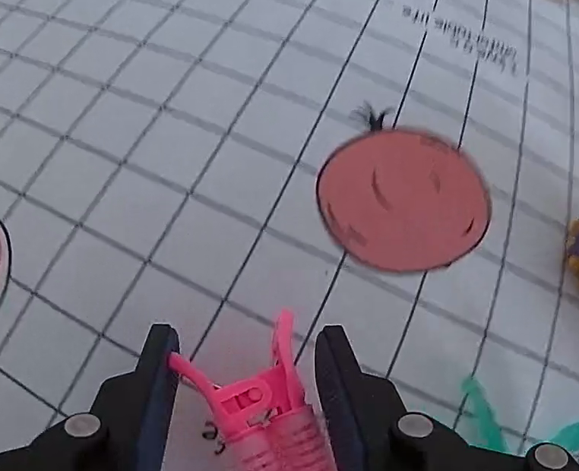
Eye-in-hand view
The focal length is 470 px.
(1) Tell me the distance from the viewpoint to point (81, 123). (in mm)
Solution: 172 mm.
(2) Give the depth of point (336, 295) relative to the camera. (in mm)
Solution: 155 mm.
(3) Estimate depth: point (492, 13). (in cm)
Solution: 23.1 cm.
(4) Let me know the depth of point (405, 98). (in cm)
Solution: 19.4 cm.
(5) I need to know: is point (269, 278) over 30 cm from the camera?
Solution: No.
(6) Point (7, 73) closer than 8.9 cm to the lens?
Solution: No.
